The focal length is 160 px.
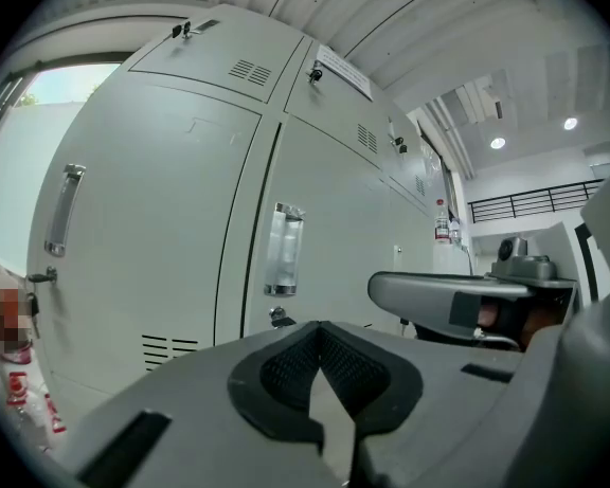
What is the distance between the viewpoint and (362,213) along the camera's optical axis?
29.1 cm

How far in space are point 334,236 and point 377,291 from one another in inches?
6.14

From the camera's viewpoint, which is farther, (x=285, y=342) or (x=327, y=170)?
(x=327, y=170)

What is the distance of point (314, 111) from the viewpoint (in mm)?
255

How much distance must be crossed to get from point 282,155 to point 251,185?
7.0 cm

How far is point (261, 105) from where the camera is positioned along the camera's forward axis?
8.04 inches

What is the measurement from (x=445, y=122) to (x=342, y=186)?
539.8cm

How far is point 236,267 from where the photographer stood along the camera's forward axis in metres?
0.179

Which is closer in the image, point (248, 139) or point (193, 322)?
point (193, 322)

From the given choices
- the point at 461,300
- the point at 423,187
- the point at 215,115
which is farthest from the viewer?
the point at 423,187

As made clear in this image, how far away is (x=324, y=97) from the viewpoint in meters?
0.274

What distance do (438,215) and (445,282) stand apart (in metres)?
0.740

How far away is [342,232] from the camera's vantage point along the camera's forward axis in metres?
0.262

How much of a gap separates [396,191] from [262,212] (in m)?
0.353

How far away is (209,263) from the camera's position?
0.540ft

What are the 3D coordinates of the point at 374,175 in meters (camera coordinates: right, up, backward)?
(0.154, 0.156, -0.325)

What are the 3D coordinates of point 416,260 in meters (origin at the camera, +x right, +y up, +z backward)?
(0.322, -0.049, -0.400)

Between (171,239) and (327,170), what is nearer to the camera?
(171,239)

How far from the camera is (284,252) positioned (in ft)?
0.684

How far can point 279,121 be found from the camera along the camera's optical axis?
8.59 inches

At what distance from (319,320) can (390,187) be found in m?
0.343

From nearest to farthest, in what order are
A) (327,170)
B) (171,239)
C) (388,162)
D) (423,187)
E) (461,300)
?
(461,300)
(171,239)
(327,170)
(388,162)
(423,187)

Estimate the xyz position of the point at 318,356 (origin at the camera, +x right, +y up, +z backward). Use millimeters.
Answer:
(8, -76, -95)
